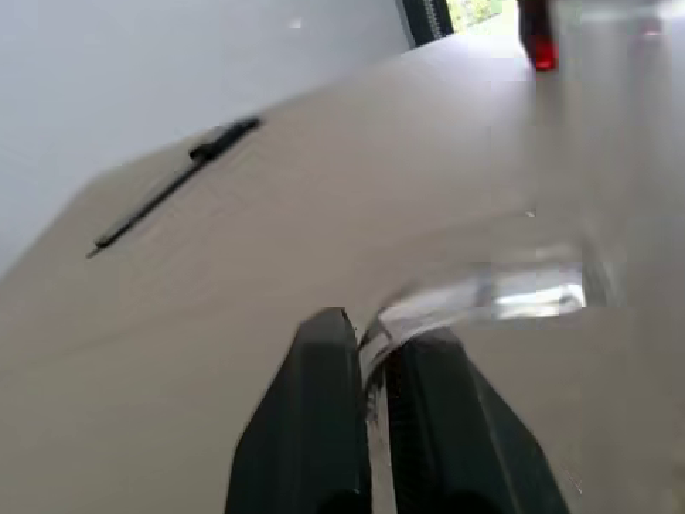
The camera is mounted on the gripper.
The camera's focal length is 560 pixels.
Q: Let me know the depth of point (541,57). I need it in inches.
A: It's about 15.6 in away.
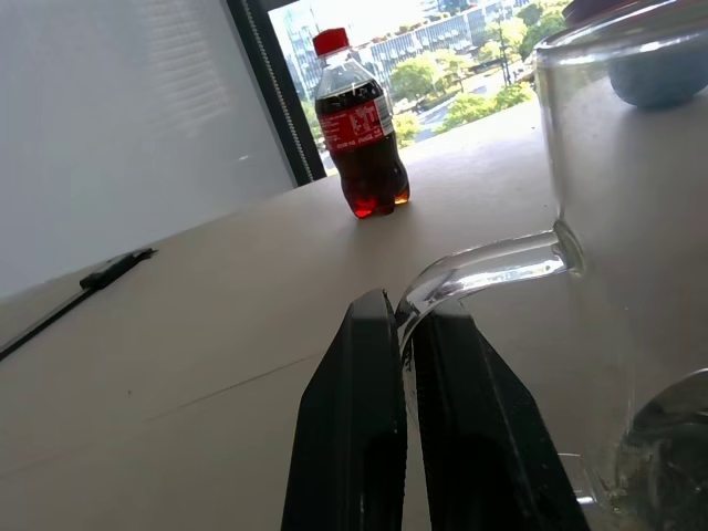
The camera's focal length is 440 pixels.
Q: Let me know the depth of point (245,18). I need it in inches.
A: It's about 30.0 in away.
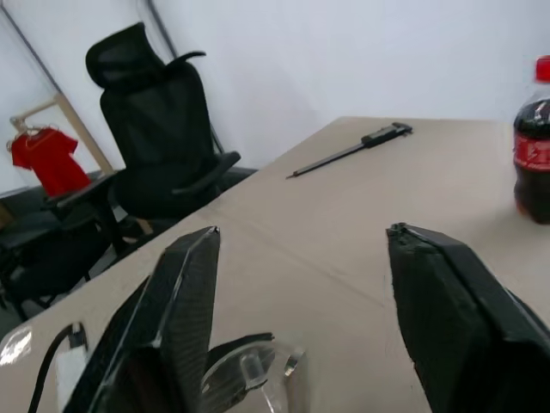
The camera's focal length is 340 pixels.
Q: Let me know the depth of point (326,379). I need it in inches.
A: It's about 10.7 in away.
